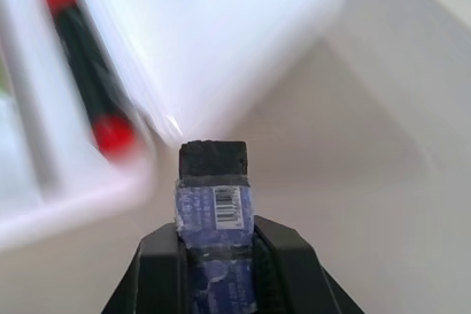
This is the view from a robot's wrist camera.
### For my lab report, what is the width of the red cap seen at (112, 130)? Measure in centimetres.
The red cap seen at (112, 130): about 1.5 cm.

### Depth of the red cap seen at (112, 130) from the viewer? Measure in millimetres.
Around 191 mm.

